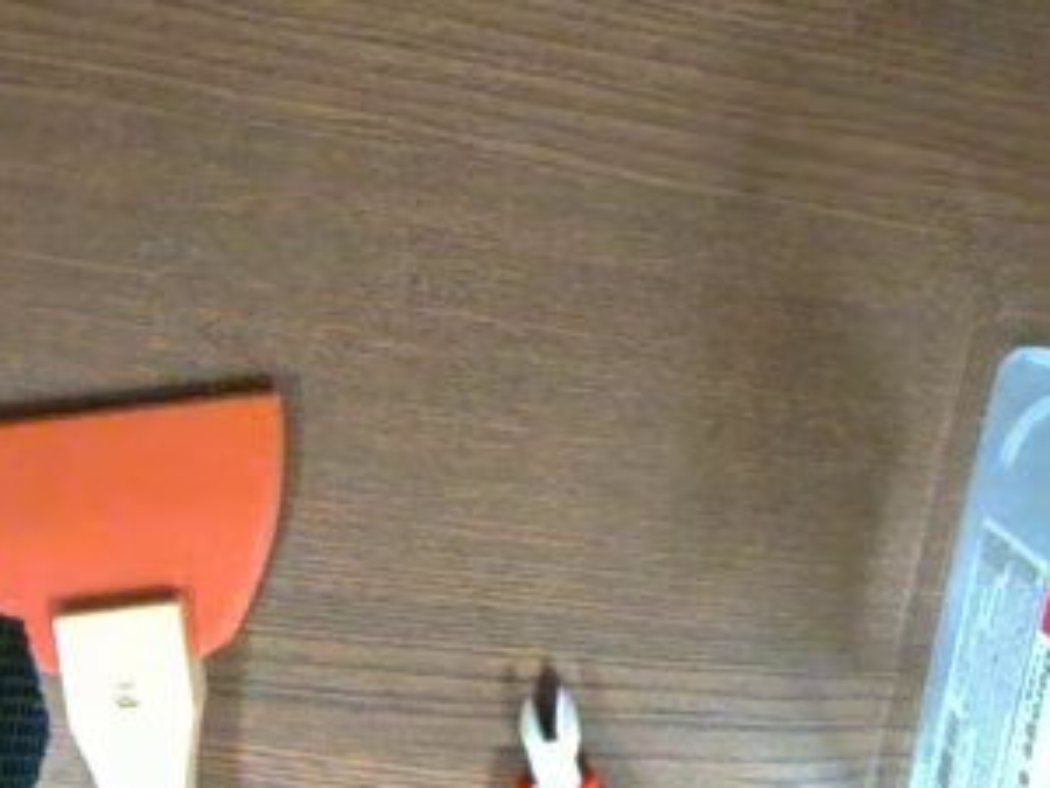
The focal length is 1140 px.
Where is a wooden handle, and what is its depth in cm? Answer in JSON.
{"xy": [131, 667], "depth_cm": 30.9}
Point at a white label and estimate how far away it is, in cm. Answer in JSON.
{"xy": [1016, 597], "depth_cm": 28.3}
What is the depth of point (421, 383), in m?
0.326
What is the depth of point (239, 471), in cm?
31.8
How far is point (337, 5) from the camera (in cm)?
32.0
